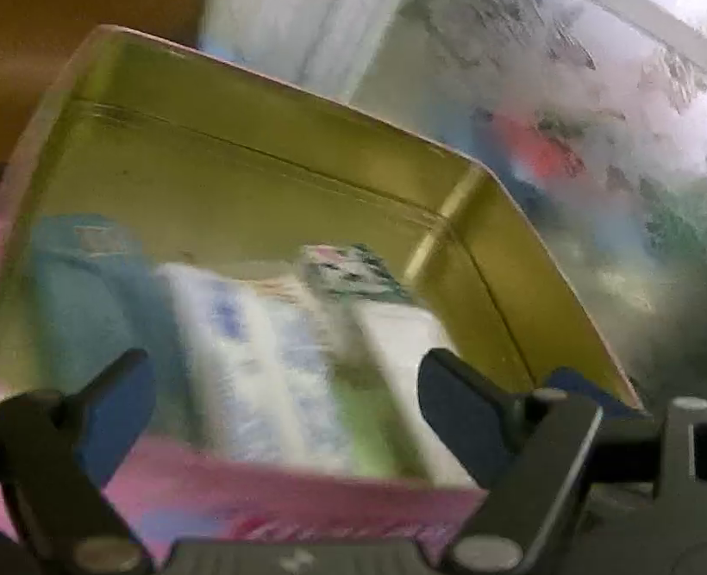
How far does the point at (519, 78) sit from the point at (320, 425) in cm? 37.9 cm or so.
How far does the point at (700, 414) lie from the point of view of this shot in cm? That's 8.8 cm.
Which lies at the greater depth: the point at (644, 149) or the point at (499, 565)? The farther one is the point at (644, 149).
